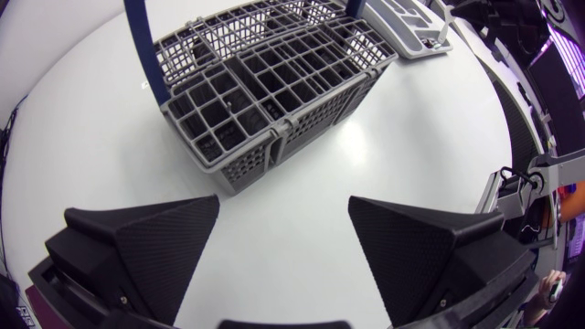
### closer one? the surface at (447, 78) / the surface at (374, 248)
Between the surface at (447, 78) and the surface at (374, 248), the one that comes first in depth is the surface at (374, 248).

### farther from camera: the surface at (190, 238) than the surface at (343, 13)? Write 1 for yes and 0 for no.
0

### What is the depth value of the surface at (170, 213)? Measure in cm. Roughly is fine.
The surface at (170, 213) is at a depth of 6 centimetres.

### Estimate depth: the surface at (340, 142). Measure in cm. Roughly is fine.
Looking through the camera, the surface at (340, 142) is about 27 centimetres away.

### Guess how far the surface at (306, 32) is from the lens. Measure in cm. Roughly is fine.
The range from the camera to the surface at (306, 32) is 18 centimetres.

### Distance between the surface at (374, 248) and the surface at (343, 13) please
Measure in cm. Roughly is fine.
In the real scene, the surface at (374, 248) and the surface at (343, 13) are separated by 24 centimetres, point to point.

